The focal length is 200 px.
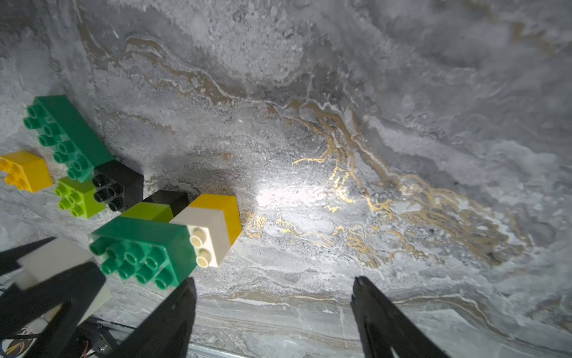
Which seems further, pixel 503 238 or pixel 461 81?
pixel 503 238

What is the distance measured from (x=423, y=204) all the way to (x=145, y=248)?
0.167 m

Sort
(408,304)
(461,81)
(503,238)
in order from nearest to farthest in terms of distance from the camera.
(461,81) → (503,238) → (408,304)

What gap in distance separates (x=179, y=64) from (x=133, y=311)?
34.4 centimetres

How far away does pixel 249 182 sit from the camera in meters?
0.150

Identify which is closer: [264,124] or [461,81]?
[461,81]

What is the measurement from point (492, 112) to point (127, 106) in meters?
0.228

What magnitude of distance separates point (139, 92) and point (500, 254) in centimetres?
25.6

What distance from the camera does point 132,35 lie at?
0.435ft

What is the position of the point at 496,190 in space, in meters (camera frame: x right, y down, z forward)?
(0.115, 0.008, 0.105)

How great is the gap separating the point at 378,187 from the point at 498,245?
0.238ft

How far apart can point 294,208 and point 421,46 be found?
109mm

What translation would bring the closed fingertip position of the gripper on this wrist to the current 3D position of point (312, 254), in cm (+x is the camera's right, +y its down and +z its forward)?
(2.7, 0.8, 6.3)

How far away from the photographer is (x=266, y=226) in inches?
6.34

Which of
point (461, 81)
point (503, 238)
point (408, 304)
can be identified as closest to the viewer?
point (461, 81)

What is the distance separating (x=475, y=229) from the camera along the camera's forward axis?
11.5 cm

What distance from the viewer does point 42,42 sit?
0.517 feet

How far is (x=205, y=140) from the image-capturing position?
5.78 inches

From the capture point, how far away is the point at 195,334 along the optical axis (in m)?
0.270

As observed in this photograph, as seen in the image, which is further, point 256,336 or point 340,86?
point 256,336

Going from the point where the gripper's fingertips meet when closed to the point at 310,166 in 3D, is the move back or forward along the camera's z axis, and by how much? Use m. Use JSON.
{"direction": "forward", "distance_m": 0.035}

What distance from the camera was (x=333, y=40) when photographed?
0.101 meters

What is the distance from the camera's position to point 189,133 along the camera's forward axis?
149mm

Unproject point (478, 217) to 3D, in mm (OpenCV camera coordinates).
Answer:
(113, 22, 112)

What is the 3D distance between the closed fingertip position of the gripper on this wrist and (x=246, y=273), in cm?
10.6

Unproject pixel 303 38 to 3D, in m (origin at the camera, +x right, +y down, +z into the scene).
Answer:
(0.014, -0.066, 0.105)

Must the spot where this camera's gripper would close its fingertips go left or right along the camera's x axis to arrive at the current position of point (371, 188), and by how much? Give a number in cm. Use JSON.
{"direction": "right", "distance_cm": 5.8}
